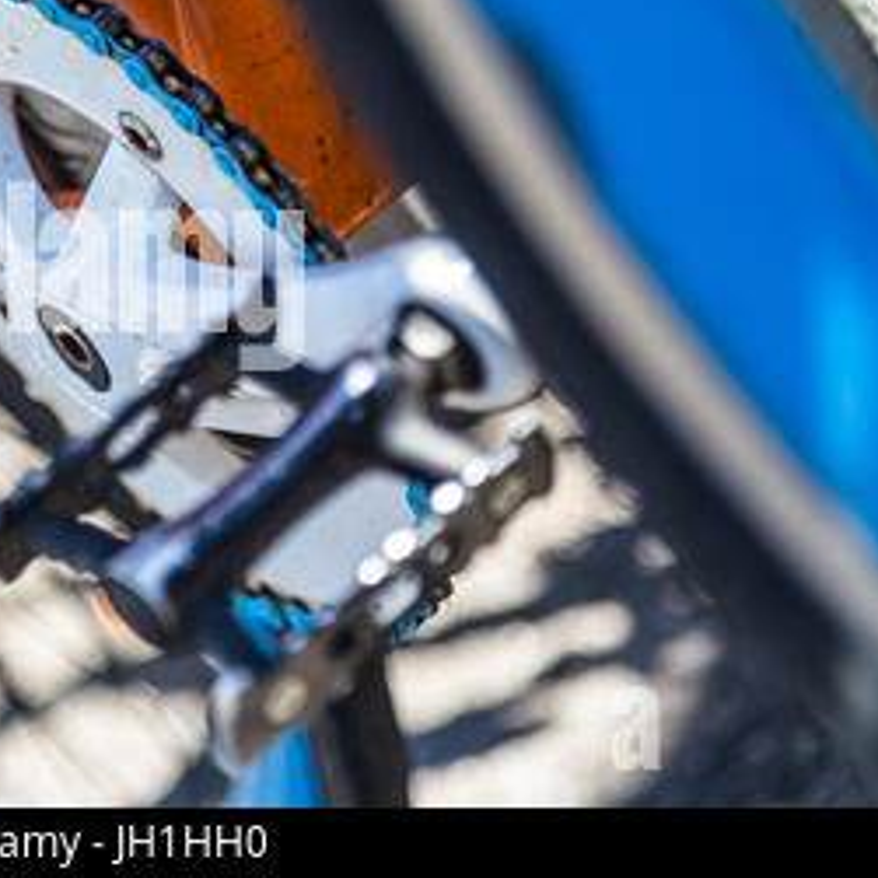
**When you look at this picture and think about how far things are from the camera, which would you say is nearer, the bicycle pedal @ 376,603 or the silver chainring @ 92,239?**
bicycle pedal

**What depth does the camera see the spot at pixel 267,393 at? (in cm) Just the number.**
53.6

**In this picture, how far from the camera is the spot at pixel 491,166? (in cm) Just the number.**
37.4

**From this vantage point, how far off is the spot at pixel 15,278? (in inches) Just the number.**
23.7

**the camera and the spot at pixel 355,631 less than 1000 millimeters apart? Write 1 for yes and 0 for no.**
1

